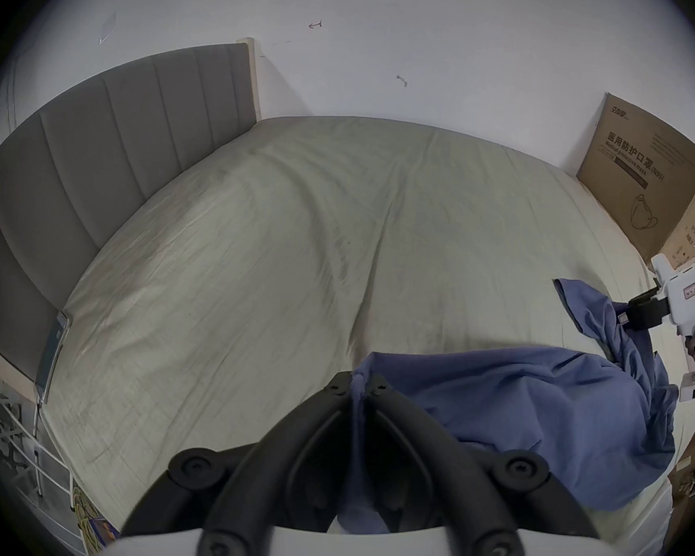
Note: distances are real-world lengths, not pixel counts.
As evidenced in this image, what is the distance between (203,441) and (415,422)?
0.625ft

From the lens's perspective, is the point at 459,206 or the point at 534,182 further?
the point at 534,182

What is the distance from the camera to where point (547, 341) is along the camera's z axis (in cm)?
19.4

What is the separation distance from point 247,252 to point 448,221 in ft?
0.952

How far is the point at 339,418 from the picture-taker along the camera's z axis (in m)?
0.077

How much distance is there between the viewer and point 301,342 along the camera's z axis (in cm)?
20.5

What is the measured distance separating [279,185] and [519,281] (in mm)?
410

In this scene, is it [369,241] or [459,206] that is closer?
[369,241]

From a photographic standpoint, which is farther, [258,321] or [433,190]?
[433,190]

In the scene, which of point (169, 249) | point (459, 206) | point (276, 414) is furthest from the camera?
point (459, 206)

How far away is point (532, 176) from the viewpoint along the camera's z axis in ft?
1.665

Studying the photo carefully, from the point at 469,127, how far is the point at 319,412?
3.353 ft

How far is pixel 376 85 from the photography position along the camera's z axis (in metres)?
0.666

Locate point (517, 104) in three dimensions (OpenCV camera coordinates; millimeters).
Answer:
(654, -683, 562)

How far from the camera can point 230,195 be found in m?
0.368

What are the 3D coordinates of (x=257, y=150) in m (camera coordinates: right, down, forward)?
(-0.238, -0.327, 0.513)

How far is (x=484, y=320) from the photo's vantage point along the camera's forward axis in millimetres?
217

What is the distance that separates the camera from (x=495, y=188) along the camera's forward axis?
0.413 metres

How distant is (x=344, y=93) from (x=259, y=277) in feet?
2.791

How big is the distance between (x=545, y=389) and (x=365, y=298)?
0.697ft

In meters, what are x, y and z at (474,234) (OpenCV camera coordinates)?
(0.188, -0.064, 0.304)

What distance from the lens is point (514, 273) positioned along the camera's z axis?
0.259 meters

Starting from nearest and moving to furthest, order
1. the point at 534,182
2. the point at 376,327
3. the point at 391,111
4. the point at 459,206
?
the point at 376,327
the point at 459,206
the point at 534,182
the point at 391,111
